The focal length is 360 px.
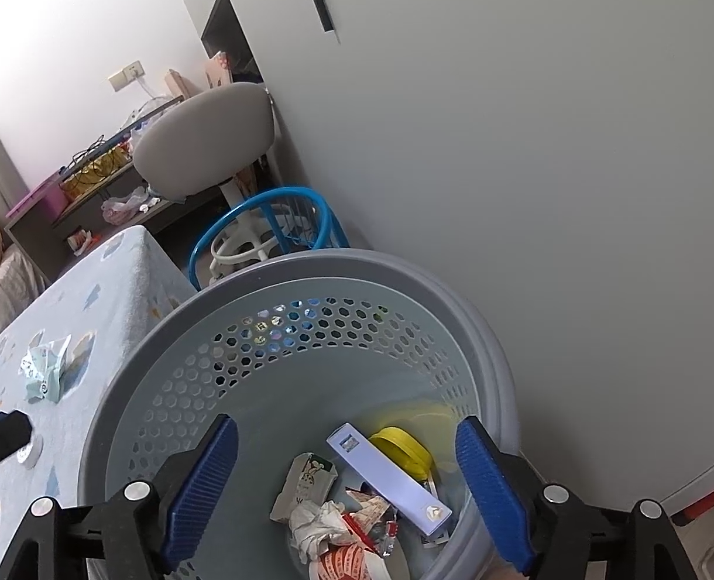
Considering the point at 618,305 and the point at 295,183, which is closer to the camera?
the point at 618,305

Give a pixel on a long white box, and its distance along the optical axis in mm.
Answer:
(387, 480), 301 mm

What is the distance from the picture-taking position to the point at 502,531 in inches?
2.68

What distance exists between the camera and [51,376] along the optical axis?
0.842ft

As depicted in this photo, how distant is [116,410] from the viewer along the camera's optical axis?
0.202m

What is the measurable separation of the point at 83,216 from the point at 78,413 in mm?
1388

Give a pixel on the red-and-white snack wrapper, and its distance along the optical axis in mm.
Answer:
(367, 511), 255 mm

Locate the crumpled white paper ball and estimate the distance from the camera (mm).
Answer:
(315, 522), 292 mm

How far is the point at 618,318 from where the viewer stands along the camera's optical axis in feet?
0.663

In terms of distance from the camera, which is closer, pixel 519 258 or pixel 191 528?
pixel 191 528

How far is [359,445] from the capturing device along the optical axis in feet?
1.099

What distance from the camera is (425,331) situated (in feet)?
0.704

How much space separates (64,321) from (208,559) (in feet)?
1.275

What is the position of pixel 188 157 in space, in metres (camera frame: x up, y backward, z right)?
(0.318, -0.735, -0.386)

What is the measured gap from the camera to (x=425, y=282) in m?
0.195

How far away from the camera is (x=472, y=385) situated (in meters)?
0.165

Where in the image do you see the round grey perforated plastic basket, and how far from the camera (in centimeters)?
(469,310), 17.4 centimeters

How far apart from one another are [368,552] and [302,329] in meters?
0.203

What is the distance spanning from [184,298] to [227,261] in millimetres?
498

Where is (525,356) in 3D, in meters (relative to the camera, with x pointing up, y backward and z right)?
(-0.067, -0.346, 0.179)

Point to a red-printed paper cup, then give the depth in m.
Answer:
(356, 570), 0.239 m

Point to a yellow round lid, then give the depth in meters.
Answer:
(398, 447), 0.321 meters

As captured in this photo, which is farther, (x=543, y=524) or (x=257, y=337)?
(x=257, y=337)
